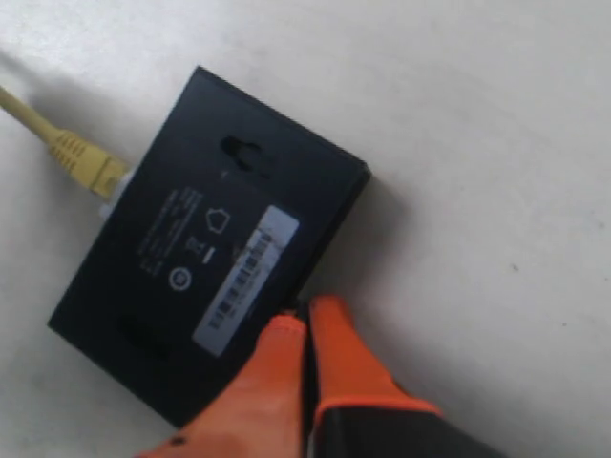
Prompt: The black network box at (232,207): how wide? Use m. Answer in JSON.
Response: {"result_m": 0.049}

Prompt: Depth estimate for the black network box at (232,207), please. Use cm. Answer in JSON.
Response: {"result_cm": 11.2}

